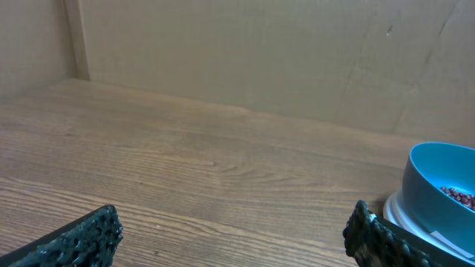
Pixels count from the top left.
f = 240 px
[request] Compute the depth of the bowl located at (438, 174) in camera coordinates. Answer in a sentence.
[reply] I'd estimate 35.0 cm.
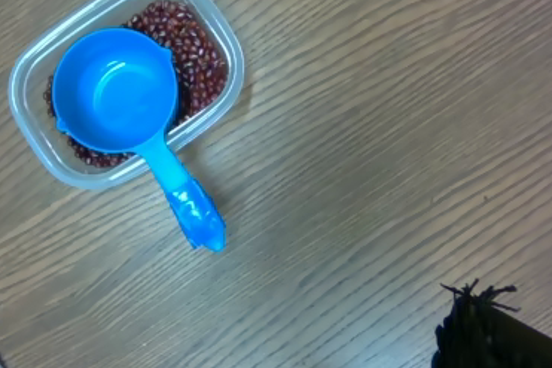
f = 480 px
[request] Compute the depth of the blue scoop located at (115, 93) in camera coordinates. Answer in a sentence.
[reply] I'd estimate 37.3 cm.
